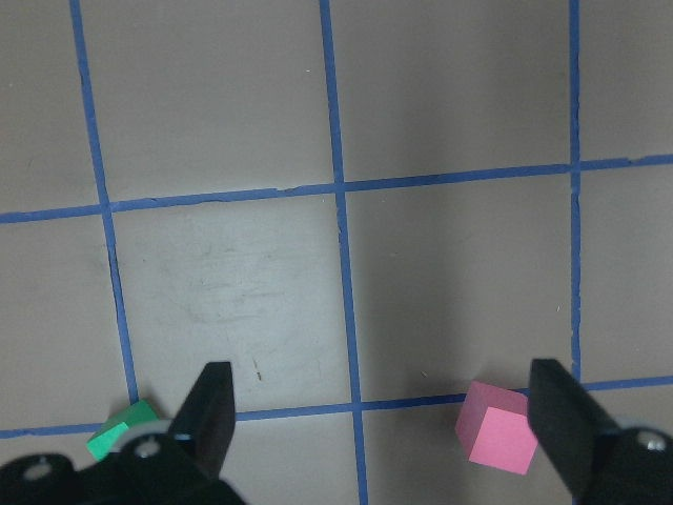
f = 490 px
**depth from camera for the green cube at x=119, y=429
(Unit: centimetres) Leave out the unit.**
50.2

**How far is the pink cube at x=496, y=427 away from the green cube at x=119, y=429 in centimetres? Leave out the unit.**
38.1

**What's the z-distance of the pink cube at x=496, y=427 from the camera in centimetres? Leave out the unit.**
48.5

**Estimate how far from the lens pixel x=329, y=194 is. (Unit: centimetres) Leave out the unit.**
50.6

**Where along the depth axis is pixel x=157, y=115, counting from the camera in centimetres? Leave out the unit.**
49.2

**Using depth, how far is pixel x=657, y=59 from pixel x=464, y=303 in centimetres? Leave out the unit.**
31.0

